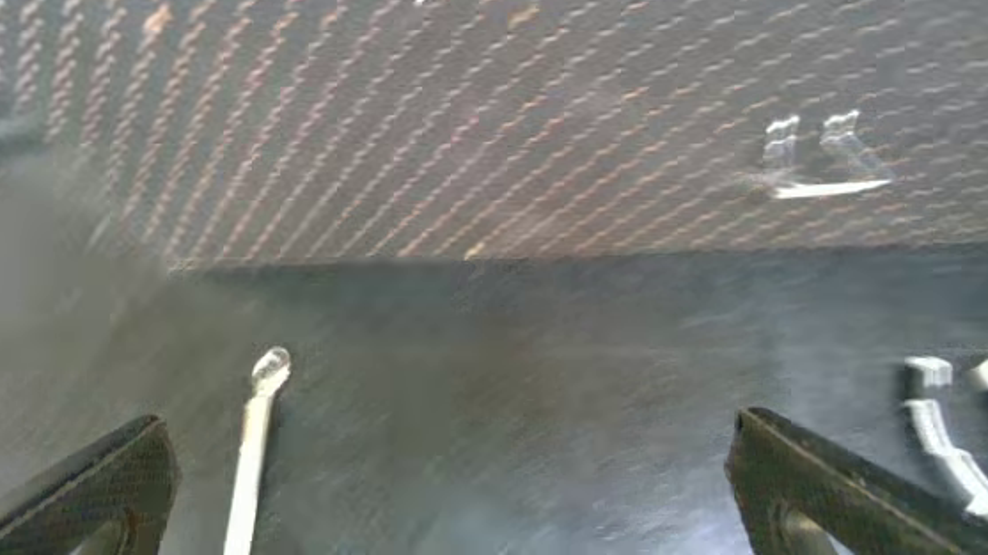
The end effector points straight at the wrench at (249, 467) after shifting 14.3 cm to the left and 24.1 cm down.
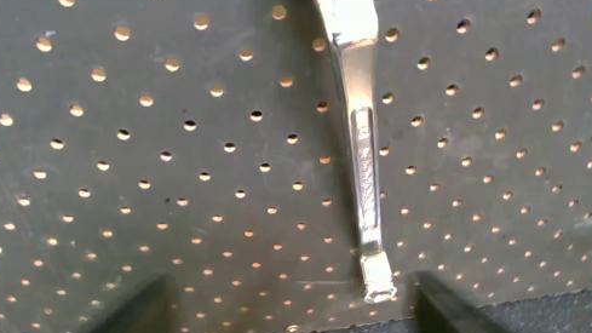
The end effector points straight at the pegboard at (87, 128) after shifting 7.9 cm to the left and 1.6 cm up.
